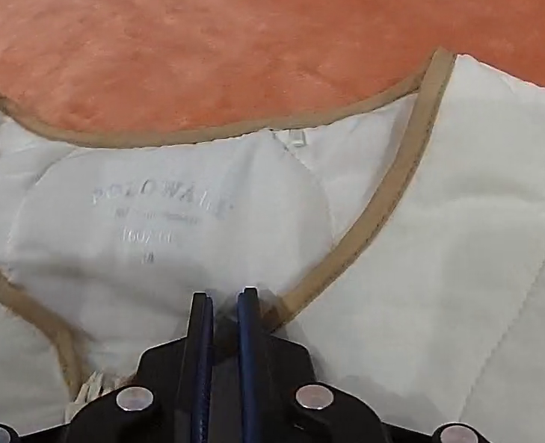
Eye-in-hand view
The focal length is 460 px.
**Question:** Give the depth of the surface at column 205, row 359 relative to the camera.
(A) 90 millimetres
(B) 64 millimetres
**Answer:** A

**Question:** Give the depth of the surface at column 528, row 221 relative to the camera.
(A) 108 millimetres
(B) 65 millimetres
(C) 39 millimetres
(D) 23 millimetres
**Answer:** A

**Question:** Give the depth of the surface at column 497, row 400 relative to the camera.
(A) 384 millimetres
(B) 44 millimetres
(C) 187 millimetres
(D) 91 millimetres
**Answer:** D

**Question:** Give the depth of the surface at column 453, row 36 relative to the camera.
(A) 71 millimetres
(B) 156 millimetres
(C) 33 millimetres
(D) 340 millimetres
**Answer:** B

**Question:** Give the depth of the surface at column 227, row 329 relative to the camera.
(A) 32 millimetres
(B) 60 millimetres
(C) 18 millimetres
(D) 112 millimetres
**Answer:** D

